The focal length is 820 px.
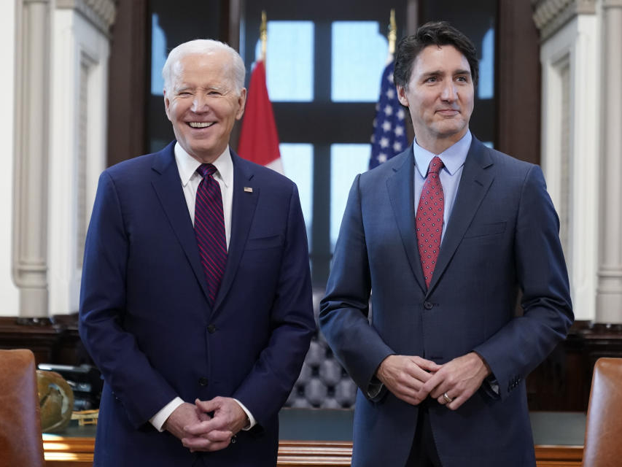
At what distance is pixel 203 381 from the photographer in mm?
1900

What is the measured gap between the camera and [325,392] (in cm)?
471

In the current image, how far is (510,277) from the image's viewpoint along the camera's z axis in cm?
198

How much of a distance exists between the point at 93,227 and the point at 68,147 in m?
2.97

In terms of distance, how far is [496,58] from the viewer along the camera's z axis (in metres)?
5.40

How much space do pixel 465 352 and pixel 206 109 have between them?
832 mm

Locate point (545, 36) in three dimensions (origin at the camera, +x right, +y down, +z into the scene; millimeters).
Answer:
(1486, -1244, 5196)

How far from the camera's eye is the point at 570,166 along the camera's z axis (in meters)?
4.68

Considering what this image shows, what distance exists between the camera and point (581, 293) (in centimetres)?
463

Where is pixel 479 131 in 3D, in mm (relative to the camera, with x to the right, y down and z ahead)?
(1131, -683, 5511)

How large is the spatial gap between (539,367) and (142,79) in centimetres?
309

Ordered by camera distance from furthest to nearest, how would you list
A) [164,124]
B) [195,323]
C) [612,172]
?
[164,124], [612,172], [195,323]

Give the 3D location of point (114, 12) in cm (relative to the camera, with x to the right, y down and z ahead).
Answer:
(-129, -145, 539)

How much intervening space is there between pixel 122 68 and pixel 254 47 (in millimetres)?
1183

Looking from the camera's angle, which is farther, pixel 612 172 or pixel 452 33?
pixel 612 172

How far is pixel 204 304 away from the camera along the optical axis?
6.30ft

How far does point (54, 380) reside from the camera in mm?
2587

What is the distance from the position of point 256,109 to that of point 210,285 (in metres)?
3.69

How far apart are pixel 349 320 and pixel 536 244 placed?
1.58 feet

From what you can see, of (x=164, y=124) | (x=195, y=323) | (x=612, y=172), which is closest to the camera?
(x=195, y=323)

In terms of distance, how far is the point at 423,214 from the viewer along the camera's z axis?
2018 mm

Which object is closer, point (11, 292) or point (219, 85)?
point (219, 85)
